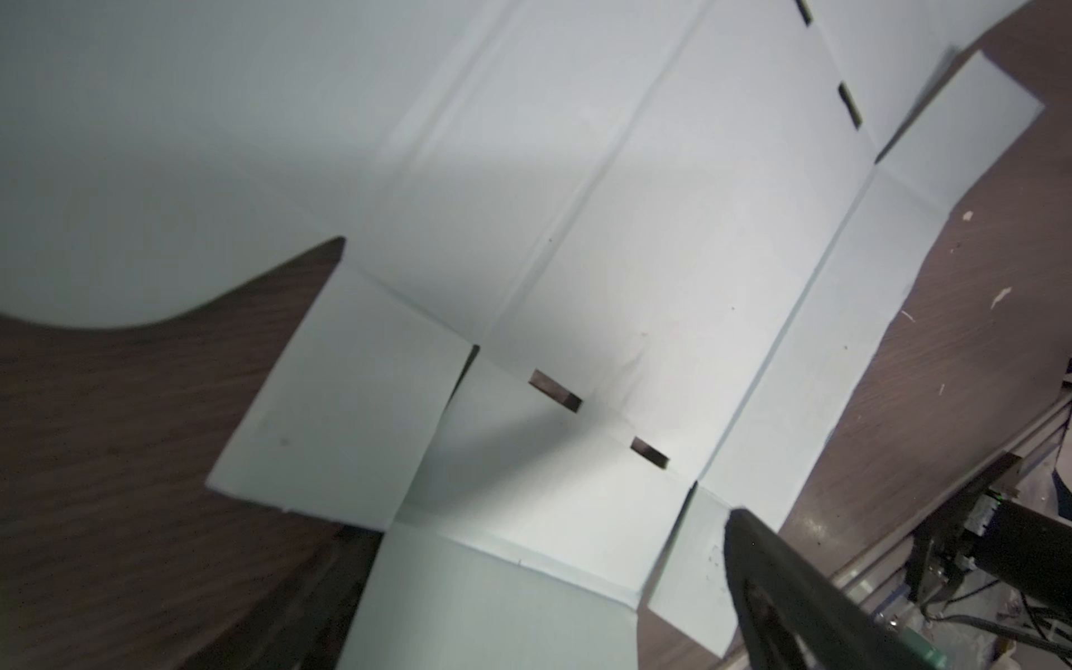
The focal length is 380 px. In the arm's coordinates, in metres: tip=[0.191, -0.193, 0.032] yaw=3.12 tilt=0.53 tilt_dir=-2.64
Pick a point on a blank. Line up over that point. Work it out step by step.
Blank: at (579, 261)
Going straight down, the gripper lands at: (514, 487)
Gap right in the image ≈ 0.021 m
Gap up in the image ≈ 0.062 m
Image right, in the arm's axes = (cos(yaw), sin(yaw)) = (cos(3.12), sin(3.12)) = (-1.000, 0.022)
Image up, in the arm's axes = (-sin(yaw), cos(yaw)) = (-0.022, -1.000)
Move = gap right × image right + gap up × image up = 0.021 × (-1.000, 0.022) + 0.062 × (-0.022, -1.000) = (-0.022, -0.062) m
Goal = tip + move = (0.191, -0.193) + (-0.022, -0.062) = (0.169, -0.255) m
Length of the move = √((-0.022)² + (-0.062)²) = 0.066 m
Already lined up (within 0.02 m)? 0.066 ≥ 0.02, so no
